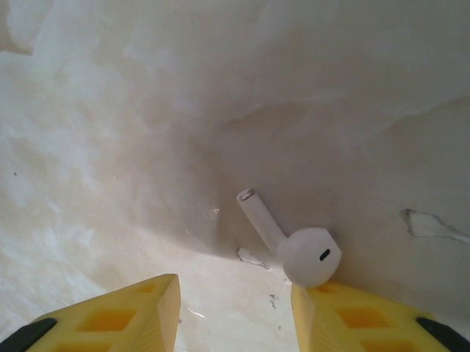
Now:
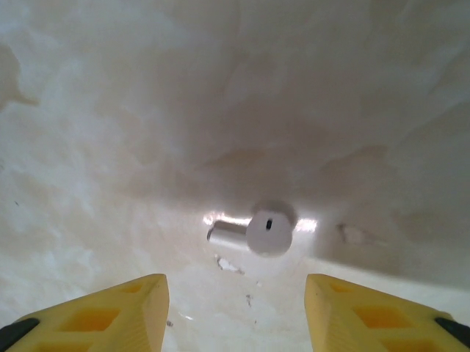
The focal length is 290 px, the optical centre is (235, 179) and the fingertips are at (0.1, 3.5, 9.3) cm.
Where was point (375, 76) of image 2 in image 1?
out of view
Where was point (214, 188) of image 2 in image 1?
[239, 157]
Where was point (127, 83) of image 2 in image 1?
[131, 19]
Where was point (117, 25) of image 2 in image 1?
out of view
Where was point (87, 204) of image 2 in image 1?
[87, 175]
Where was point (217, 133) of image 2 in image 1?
[243, 82]
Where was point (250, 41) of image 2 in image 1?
out of view
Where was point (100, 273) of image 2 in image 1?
[103, 257]
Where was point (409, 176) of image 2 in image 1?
out of view
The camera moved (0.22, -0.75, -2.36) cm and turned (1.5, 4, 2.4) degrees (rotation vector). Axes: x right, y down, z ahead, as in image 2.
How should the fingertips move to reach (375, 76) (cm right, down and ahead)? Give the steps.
In image 1: out of view, so can't triangulate
Depth ≈ 7.7 cm
Right of the camera = (x - centre x) × depth / focal length = (375 - 235) × 7.7 / 290 = 3.7 cm
Down from the camera = (y - centre y) × depth / focal length = (76 - 179) × 7.7 / 290 = -2.7 cm
From the fingertips = (right, down, depth) - fingertips = (3.7, -2.7, 7.7) - (0.1, 3.5, 9.3) = (3.6, -6.2, -1.6) cm
Between the fingers? no
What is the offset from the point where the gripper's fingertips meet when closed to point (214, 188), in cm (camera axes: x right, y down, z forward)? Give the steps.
In image 1: (239, 157)
Lens distortion: small
Without the rotation = (239, 157) rotated by (-1.5, -4, -2.4) degrees = (218, 165)
Parallax in y = 165 - 188 = -23 px
Pixels from centre = 165 - 179 = -14 px
Depth = (focal length × move down - pixels from centre × move ahead) / parallax = (290 × (-0.75) - (-14) × (-2.36)) / (-23) = (-217.5 - 33.04) / (-23) = -250.54 / (-23) = 10.9 cm
Right of the camera = (x - centre x) × depth / focal length = (214 - 235) × 10.9 / 290 = -0.8 cm
Down from the camera = (y - centre y) × depth / focal length = (188 - 179) × 10.9 / 290 = 0.3 cm
From the fingertips = (right, down, depth) - fingertips = (-0.8, 0.3, 10.9) - (0.1, 3.5, 9.3) = (-0.9, -3.2, 1.6) cm
Between the fingers? no
